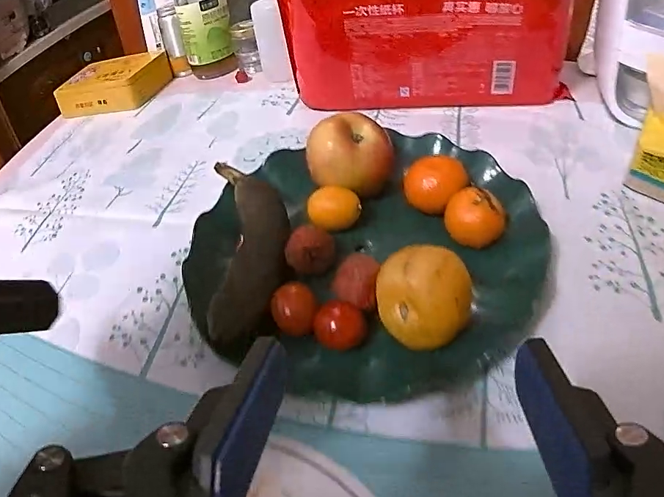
<question>If you nudge a selection box from the dark banana to the yellow orange at (425, 285) on this image using arrow keys, do you press right or left?</question>
<answer>Right</answer>
<question>If the image is revealed gradually from the bottom up, which of the yellow orange at (425, 285) or the apple appears first?</question>
<answer>The yellow orange</answer>
<question>If this image were projected onto a thin screen and watched from in front of the screen, would the dark banana appear to the left or right of the yellow orange at (425, 285)?</question>
<answer>Left</answer>
